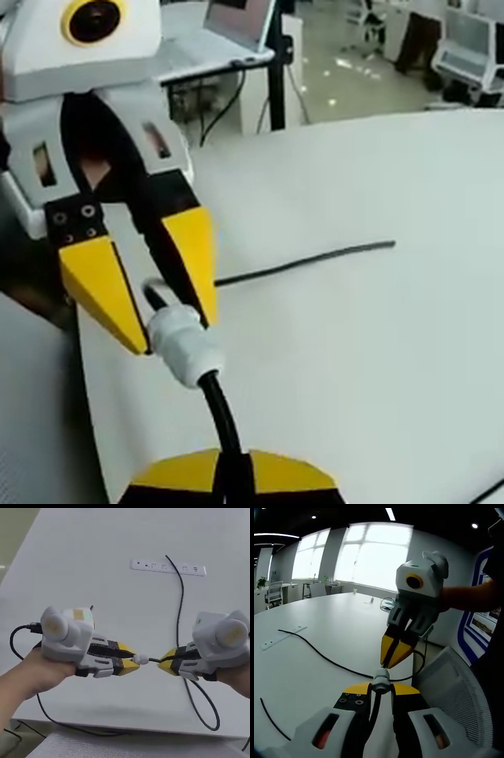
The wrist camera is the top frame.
What's the depth of the gland at 183,339 in this frame?

It's roughly 0.128 metres from the lens.

Would you mind estimating how wide the gland at 183,339 is?

I'd estimate 0.019 metres.

